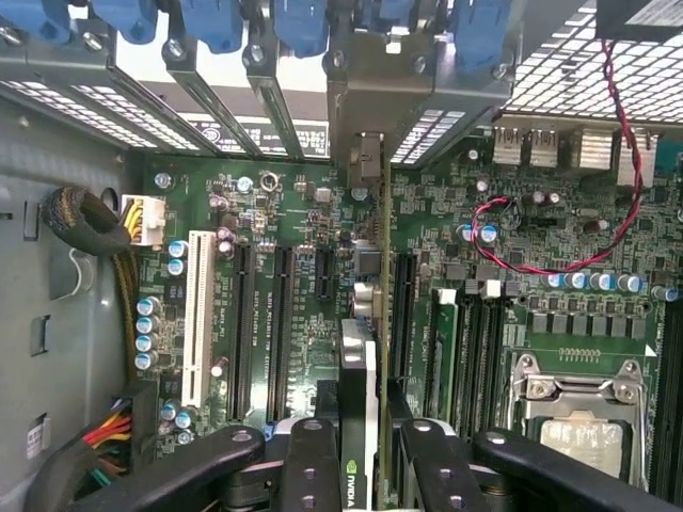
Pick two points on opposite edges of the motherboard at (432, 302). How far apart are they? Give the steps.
True size ≈ 27.4 cm
Edges: (140, 285), (664, 316)
Size in the image = √((664 − 140)² + (316 − 285)²) = 525 px
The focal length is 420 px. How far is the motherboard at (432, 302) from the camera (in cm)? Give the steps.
Distance from the camera = focal length × true size ÷ size in the image = 420 × 27.4 ÷ 525 = 21.9 cm
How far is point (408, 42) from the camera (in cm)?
10.5
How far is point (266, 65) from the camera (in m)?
0.106
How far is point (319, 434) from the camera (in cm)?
10.2
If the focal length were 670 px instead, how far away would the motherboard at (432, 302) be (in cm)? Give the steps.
Distance from the camera = focal length × true size ÷ size in the image = 670 × 27.4 ÷ 525 = 35.0 cm
